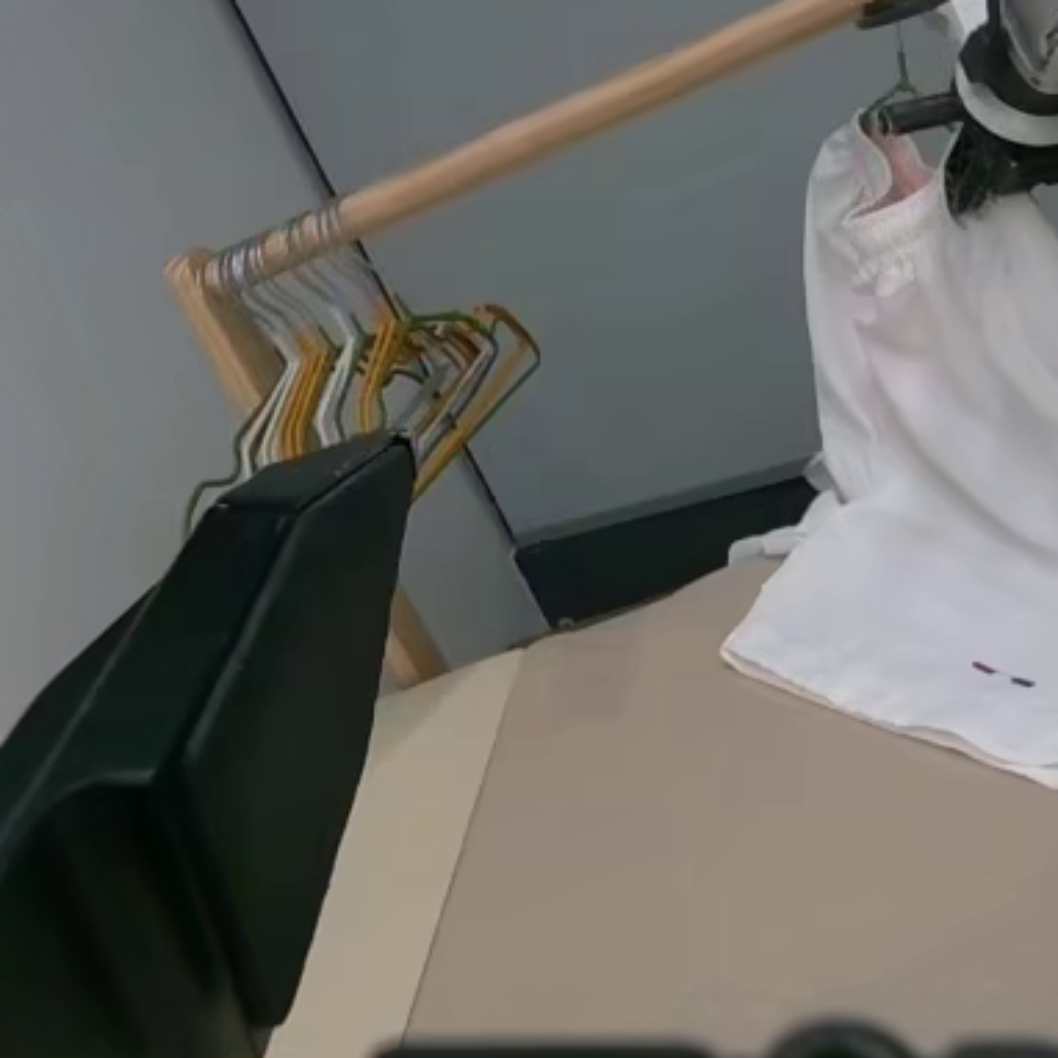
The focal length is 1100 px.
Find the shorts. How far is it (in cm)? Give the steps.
Location: (965, 494)
Opposite edges: (945, 745), (1052, 229)
Size in the image = √((1052 − 945)² + (745 − 229)²) = 527 px
True size ≈ 26.5 cm
Distance = focal length × true size ÷ size in the image = 1100 × 26.5 ÷ 527 = 55.3 cm
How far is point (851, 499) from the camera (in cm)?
66.1
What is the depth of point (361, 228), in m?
0.672
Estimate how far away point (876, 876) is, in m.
0.428
